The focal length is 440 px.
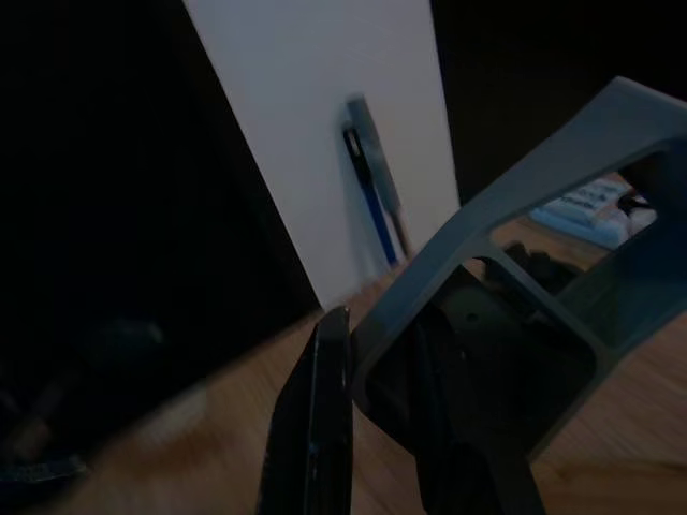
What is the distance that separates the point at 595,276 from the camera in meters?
0.119

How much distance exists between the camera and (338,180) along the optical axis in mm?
727

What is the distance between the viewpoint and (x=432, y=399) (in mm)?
76

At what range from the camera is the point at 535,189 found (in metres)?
0.092

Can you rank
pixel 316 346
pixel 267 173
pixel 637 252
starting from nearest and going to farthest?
pixel 316 346 < pixel 637 252 < pixel 267 173

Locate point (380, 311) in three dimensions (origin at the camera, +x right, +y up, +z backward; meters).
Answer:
(0.009, -0.014, -0.100)

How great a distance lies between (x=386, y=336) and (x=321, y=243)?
0.654m

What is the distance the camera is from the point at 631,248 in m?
0.115

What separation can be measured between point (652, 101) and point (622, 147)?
0.012 metres

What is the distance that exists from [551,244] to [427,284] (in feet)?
0.918

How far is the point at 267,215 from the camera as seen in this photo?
2.249 ft

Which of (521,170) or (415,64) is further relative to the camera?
(415,64)

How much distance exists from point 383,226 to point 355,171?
4.44 inches

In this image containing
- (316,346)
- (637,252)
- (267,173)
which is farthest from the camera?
(267,173)

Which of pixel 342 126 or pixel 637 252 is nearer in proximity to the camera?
pixel 637 252

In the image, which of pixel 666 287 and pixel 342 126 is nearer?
pixel 666 287

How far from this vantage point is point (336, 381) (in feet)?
0.256

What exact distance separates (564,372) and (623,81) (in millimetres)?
68

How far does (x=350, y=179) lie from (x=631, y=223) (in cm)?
48.5

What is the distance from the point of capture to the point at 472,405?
0.071 meters

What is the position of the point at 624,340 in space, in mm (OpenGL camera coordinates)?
(67, -21, -104)

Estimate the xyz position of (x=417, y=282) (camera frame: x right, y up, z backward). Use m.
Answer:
(0.016, -0.007, -0.095)

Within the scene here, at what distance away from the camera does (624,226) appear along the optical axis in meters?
0.299
